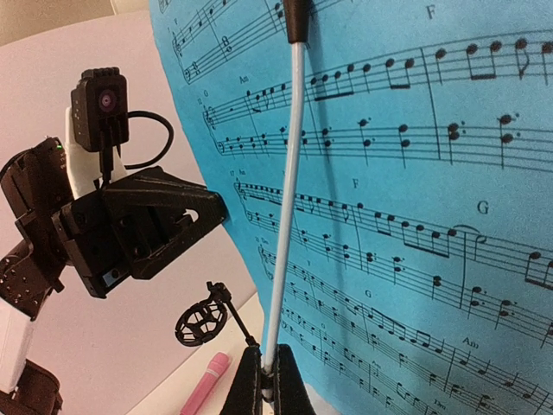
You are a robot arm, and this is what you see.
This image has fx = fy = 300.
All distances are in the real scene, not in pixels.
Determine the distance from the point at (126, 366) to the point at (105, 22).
Roughly 90.4 cm
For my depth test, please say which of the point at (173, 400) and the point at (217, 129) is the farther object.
The point at (173, 400)
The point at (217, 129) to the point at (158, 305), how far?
Roughly 72.4 cm
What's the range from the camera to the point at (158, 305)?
Roughly 73.0 cm
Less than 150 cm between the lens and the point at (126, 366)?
Yes
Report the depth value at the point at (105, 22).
Roughly 58.9 cm
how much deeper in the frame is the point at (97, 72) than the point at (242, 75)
Roughly 5.2 cm
